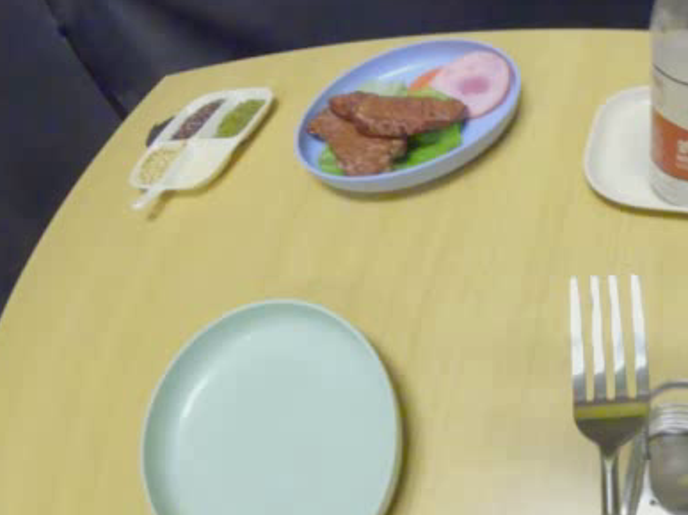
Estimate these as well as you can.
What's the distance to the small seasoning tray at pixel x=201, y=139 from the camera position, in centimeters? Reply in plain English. From where the picture was taken, the small seasoning tray at pixel x=201, y=139 is about 62.7 centimeters away.
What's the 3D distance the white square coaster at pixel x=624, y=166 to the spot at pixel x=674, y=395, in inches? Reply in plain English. Going straight from the white square coaster at pixel x=624, y=166 to the spot at pixel x=674, y=395 covers 8.0 inches.
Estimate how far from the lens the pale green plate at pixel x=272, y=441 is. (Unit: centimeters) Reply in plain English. The camera is separated from the pale green plate at pixel x=272, y=441 by 36.0 centimeters.
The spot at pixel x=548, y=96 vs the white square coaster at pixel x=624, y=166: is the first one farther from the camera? yes
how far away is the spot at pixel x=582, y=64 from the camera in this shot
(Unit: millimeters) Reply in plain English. The distance from the camera to the spot at pixel x=582, y=64 is 482 millimeters.
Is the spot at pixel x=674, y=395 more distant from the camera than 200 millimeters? yes
